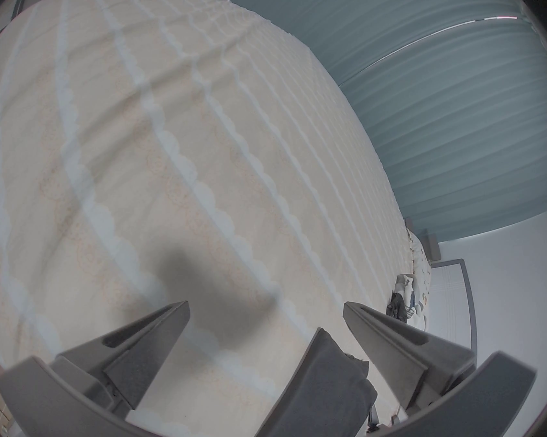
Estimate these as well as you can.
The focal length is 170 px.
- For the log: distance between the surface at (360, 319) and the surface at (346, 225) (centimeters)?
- Around 26.1 centimeters.
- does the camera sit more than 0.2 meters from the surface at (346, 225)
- Yes.
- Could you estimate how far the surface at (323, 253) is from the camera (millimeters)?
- Around 232 millimeters.
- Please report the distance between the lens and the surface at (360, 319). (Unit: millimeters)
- Around 70 millimeters.
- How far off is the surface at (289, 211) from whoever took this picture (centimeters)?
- Around 20.4 centimeters.
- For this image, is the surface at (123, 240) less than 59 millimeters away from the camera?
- No.
